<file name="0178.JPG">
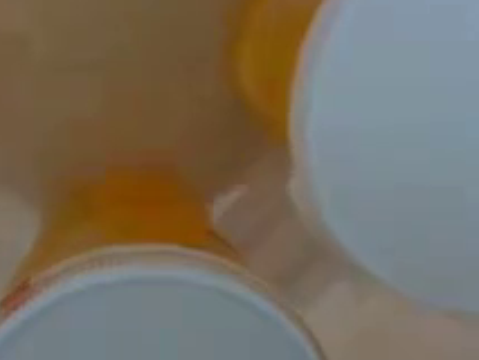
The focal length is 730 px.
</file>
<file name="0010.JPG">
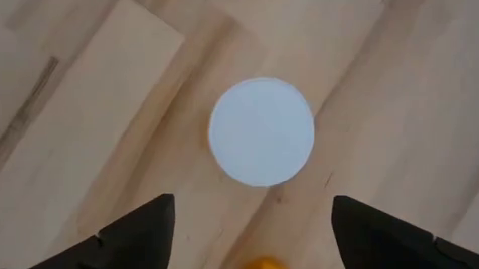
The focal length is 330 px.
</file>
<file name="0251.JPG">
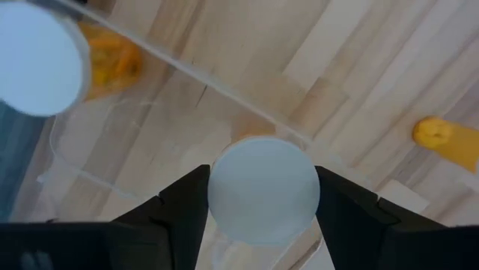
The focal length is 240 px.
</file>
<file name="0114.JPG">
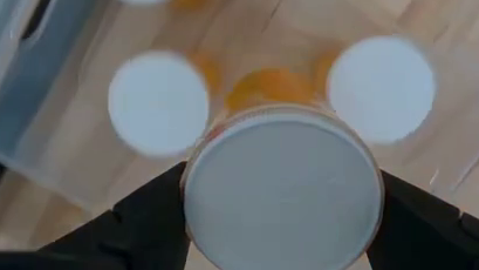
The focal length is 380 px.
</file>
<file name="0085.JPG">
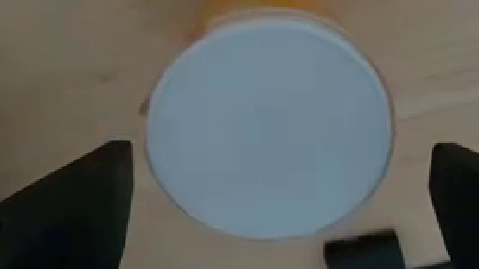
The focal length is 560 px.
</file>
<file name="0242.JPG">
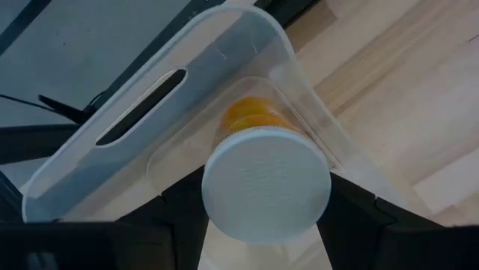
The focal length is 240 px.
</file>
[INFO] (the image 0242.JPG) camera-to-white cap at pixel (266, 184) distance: 0.075 meters.
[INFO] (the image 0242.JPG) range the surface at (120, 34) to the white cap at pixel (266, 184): 1.209 meters.
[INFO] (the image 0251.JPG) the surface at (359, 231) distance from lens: 0.070 meters.
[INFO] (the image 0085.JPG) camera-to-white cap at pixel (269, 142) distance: 0.096 meters.
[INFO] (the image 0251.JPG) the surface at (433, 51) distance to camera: 0.153 meters.
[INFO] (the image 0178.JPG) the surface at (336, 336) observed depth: 0.166 meters.
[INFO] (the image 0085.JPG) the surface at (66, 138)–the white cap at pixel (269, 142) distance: 0.100 meters.
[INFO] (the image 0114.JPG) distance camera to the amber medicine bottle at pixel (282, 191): 0.077 meters.
